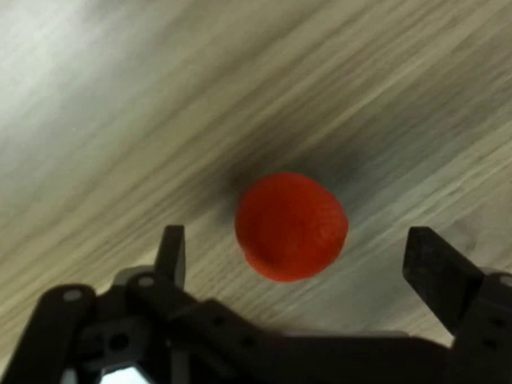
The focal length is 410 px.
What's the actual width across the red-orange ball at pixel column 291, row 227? 0.042 m
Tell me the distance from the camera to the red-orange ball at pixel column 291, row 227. 0.152 m
